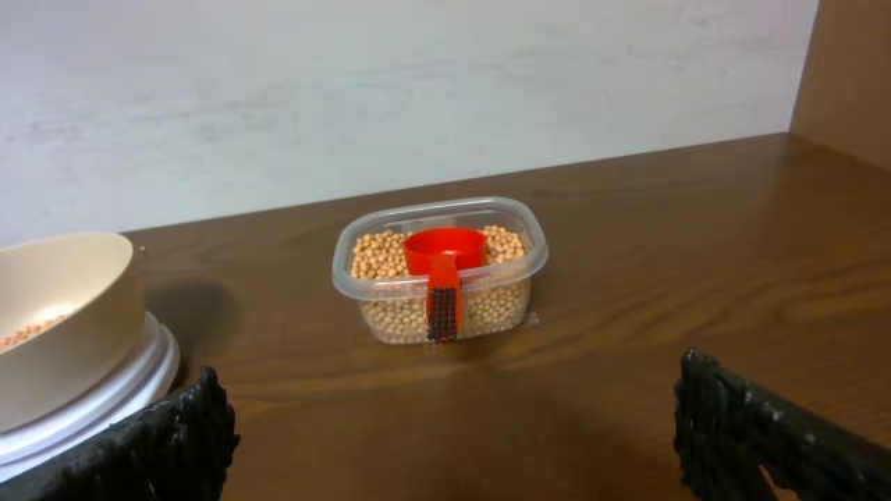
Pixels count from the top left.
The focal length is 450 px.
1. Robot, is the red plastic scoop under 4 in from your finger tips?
No.
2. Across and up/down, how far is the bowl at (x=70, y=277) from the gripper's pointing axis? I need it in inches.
left by 11.9, down by 4.0
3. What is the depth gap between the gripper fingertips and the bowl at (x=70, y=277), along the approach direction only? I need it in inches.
9.7
